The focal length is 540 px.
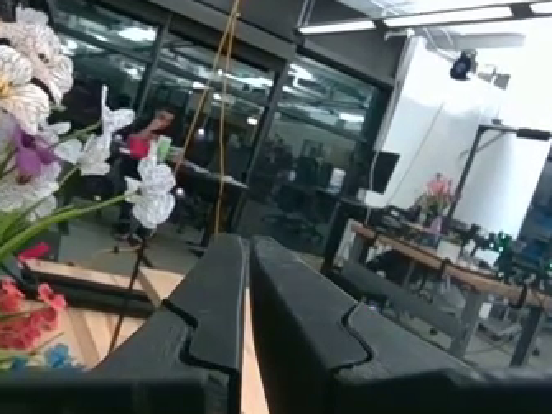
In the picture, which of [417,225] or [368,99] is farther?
[368,99]

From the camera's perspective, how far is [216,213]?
455.4cm

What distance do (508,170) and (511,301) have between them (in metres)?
1.28

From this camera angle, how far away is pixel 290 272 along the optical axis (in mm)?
89

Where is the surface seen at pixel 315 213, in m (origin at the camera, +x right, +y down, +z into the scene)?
(0.336, 0.051, 4.898)

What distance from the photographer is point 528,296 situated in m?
3.27

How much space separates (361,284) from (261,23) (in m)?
2.31

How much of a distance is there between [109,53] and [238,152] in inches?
52.70

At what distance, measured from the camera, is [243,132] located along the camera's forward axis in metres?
4.57

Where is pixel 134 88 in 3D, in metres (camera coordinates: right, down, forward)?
(-1.140, -0.954, 4.174)

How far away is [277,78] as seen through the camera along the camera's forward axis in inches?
181.28

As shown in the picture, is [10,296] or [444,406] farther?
[10,296]

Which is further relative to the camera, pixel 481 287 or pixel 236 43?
pixel 236 43

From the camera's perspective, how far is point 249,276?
9.4 cm

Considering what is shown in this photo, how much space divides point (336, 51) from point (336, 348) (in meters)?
4.91

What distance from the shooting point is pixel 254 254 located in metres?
0.10

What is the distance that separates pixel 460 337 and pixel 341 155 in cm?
216.8

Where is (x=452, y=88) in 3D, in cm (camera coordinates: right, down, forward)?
(151.3, -103.7, 482.7)

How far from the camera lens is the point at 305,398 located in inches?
2.92

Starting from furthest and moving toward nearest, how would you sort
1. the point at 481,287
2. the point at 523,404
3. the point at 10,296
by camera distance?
the point at 481,287 > the point at 10,296 > the point at 523,404

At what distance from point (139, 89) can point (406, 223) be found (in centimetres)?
226.6

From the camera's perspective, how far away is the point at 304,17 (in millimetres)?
4609

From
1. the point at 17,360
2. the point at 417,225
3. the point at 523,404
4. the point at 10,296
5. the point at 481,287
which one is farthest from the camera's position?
the point at 417,225
